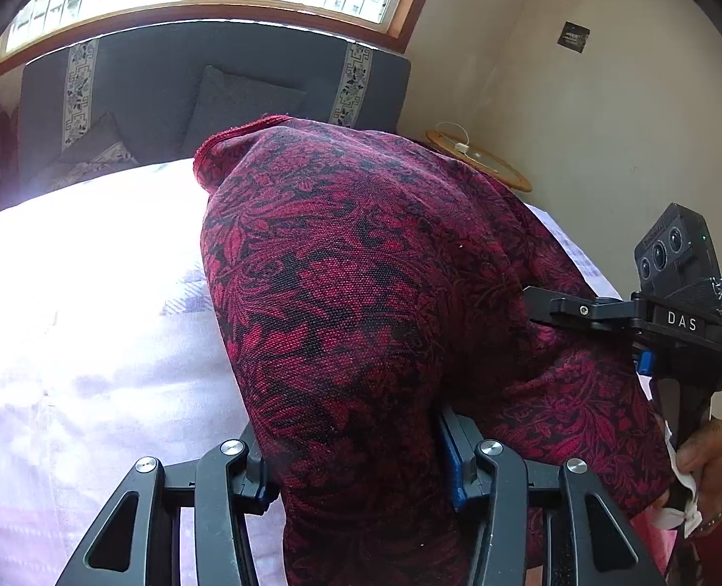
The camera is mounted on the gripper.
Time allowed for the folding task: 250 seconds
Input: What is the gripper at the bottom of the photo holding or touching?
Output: It is holding a dark red and black floral-patterned fabric item.
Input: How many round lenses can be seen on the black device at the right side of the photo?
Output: Three lenses
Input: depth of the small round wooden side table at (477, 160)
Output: 108.9 centimetres
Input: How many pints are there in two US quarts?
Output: Four pints
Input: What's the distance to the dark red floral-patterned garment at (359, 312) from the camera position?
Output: 8.4 centimetres
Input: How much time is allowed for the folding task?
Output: The folding task is allowed 250 seconds.
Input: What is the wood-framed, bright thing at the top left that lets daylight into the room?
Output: Window
